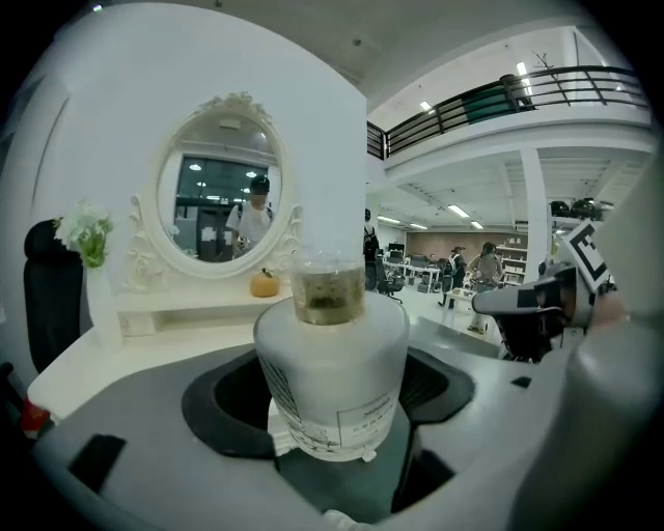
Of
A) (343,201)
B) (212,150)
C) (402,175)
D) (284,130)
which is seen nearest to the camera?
(212,150)

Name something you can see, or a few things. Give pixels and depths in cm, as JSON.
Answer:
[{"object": "small bottle", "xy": [332, 368], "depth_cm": 4.9}]

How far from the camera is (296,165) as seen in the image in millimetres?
588

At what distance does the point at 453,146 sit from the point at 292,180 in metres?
2.571

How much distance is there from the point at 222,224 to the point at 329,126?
68.7cm

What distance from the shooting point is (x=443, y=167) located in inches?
76.00

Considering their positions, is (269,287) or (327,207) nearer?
(269,287)

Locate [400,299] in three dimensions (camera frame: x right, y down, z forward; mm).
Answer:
(1759, 880, 3831)

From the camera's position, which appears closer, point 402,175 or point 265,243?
point 265,243

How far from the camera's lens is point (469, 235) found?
4.465m

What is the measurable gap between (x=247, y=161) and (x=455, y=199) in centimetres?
487.6

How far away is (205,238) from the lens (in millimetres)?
465

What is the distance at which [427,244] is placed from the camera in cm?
502.4

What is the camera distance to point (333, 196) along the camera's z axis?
2.319ft

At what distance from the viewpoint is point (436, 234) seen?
493.9 cm

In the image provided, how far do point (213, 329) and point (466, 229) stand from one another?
6789mm

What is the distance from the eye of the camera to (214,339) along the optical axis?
1.161 ft

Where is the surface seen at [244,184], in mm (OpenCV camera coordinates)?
(-337, -309, 511)
